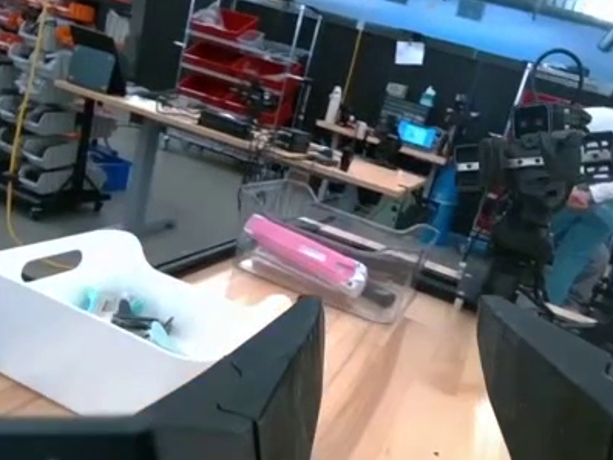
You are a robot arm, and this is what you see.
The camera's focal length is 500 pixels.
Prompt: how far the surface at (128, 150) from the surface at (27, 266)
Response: 3.656 m

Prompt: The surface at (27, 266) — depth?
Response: 0.413 m

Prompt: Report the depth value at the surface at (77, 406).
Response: 0.358 m

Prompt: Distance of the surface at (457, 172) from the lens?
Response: 0.604 m

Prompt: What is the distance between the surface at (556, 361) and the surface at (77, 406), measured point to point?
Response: 0.362 m

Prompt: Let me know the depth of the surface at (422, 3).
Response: 4.810 m

